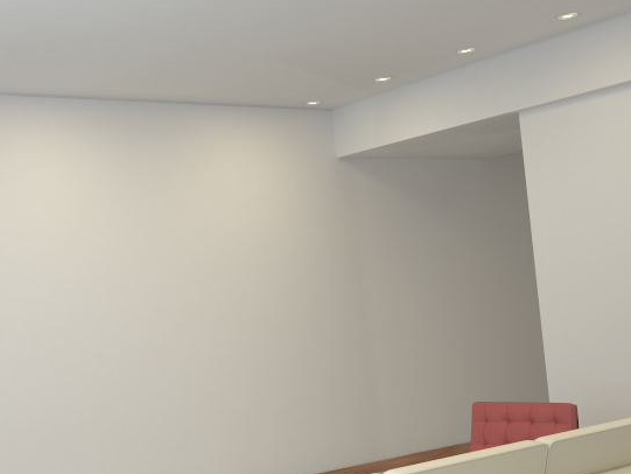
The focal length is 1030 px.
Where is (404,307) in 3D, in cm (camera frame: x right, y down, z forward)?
(79, 64, 947)

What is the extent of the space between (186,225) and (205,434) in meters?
1.64

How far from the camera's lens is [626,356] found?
23.3ft

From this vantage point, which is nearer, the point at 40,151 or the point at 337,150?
the point at 40,151

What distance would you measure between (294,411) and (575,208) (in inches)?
111

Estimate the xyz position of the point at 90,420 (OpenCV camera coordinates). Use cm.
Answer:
(-163, 133, 736)

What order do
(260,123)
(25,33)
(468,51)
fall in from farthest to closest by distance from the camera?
(260,123), (468,51), (25,33)

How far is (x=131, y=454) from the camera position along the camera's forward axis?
7542 mm

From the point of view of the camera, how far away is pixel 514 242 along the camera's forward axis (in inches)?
414

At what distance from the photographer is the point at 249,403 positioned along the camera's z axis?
8267mm

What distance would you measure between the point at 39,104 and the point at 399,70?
2701 mm

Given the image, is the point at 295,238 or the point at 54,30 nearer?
the point at 54,30

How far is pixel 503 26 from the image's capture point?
690 centimetres

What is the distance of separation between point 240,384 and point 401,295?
6.41 feet

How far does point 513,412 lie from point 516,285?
4299 millimetres

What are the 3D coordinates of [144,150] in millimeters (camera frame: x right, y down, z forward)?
(-1324, -672, 7901)

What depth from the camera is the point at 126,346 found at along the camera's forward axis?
25.0 ft

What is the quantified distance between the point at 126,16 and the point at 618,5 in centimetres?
311

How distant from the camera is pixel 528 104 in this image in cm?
755

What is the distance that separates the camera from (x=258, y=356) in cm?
838

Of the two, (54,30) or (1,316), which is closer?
(54,30)

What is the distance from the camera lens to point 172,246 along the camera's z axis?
314 inches

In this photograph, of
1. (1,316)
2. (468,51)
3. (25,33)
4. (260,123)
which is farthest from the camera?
(260,123)
